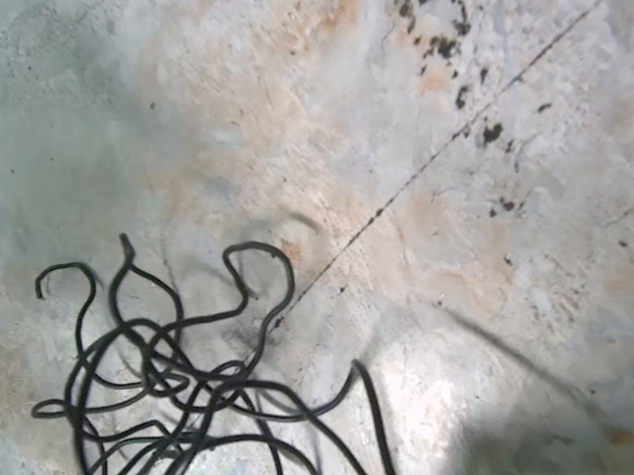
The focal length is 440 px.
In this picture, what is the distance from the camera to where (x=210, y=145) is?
0.491ft

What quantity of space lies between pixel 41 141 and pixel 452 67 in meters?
0.181

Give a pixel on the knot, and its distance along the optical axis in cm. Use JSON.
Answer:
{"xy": [171, 384], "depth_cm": 16.2}

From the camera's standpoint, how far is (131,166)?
0.575 ft

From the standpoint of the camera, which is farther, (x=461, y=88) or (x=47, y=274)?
(x=47, y=274)

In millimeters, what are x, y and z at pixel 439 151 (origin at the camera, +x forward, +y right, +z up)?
(102, 30, 19)

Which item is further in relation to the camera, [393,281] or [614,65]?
[393,281]

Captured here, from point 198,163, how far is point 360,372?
0.273ft

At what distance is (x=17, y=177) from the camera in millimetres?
226

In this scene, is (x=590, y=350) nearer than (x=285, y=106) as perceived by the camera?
Yes

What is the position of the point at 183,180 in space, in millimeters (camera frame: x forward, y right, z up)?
(158, -42, 17)

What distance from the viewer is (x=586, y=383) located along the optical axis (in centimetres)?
8.0

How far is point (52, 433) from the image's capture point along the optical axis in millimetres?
212

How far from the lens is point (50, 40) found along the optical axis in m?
0.206

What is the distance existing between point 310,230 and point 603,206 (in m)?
0.074

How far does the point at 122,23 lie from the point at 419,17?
0.118 metres

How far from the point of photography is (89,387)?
0.194 meters

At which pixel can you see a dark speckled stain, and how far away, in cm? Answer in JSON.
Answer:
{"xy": [434, 21], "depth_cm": 10.3}

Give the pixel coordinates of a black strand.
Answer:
(379, 420)

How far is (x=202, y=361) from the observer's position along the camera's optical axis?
153mm
